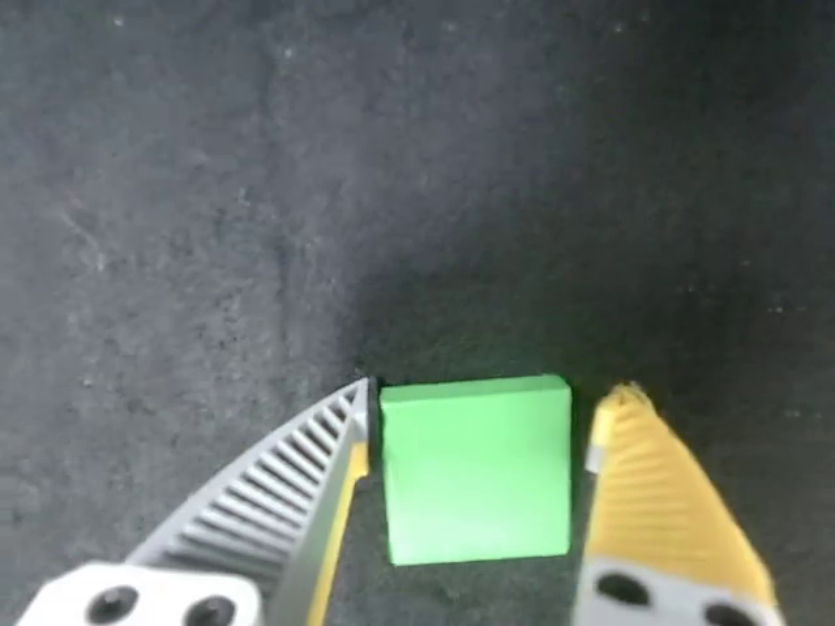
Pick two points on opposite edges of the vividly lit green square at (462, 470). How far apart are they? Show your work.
Real size ≈ 4.0 cm
Endpoints: (383, 475), (570, 465)
Apparent size = √((570 − 383)² + (475 − 465)²) = 187 px
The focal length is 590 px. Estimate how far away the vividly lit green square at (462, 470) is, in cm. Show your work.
Distance from the camera = focal length × real size ÷ apparent size = 590 × 4.0 ÷ 187 = 12.6 cm
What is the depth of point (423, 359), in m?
0.132
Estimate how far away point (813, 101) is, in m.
0.114
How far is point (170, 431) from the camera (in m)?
0.139
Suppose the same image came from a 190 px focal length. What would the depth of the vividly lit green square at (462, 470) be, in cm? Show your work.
Distance from the camera = focal length × real size ÷ apparent size = 190 × 4.0 ÷ 187 = 4.1 cm
